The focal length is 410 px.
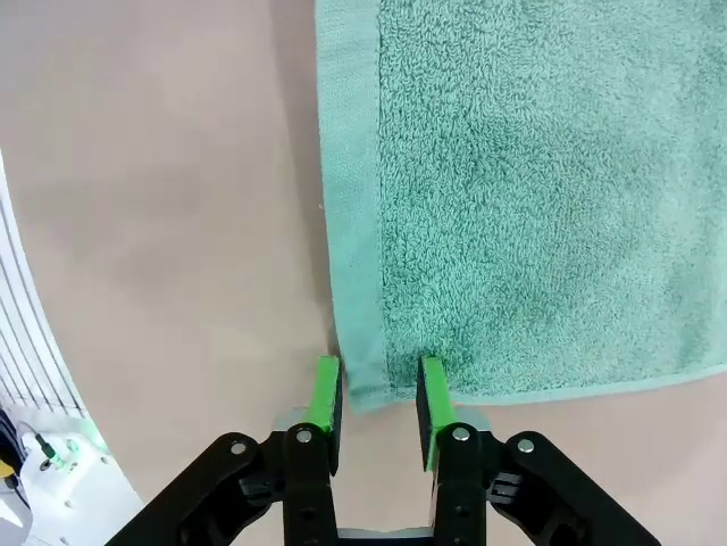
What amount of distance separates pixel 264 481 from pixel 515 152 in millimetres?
122

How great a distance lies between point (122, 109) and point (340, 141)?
82 millimetres

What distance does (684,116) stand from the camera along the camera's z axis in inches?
4.42

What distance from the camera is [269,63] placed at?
0.381 ft

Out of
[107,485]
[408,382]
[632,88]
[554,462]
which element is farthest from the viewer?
[107,485]

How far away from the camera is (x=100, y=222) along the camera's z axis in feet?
0.460

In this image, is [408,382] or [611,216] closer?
[611,216]

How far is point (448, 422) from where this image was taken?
0.109 m

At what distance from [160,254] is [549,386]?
169 mm

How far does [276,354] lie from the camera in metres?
0.161

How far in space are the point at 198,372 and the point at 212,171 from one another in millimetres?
88

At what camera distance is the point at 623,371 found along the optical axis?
159mm

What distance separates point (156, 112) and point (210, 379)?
112 mm

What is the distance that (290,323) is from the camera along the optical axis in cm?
15.5

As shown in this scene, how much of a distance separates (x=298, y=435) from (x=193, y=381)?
0.090 m

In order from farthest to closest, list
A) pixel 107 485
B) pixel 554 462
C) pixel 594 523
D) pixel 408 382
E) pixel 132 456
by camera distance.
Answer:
1. pixel 107 485
2. pixel 132 456
3. pixel 408 382
4. pixel 554 462
5. pixel 594 523

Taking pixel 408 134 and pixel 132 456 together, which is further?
pixel 132 456

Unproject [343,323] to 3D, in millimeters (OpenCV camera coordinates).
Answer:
(-8, 15, 148)

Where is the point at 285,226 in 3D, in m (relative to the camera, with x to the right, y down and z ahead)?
(-0.028, -0.019, 0.139)

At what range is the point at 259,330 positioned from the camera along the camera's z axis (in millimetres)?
157

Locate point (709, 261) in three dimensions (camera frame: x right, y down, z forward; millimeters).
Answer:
(149, -9, 135)

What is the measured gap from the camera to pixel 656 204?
5.01 inches
